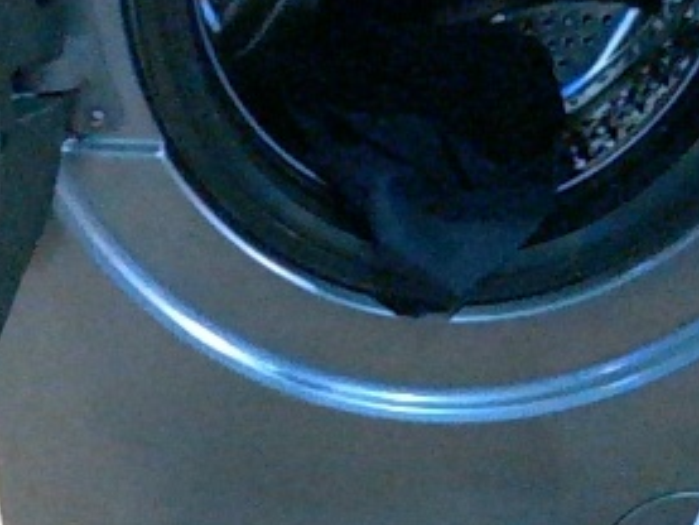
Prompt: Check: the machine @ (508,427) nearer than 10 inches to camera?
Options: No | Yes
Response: No

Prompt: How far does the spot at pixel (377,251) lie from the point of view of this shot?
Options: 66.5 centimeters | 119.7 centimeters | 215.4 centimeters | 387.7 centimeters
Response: 66.5 centimeters

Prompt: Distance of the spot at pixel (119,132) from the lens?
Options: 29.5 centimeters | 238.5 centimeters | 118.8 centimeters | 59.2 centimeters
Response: 59.2 centimeters

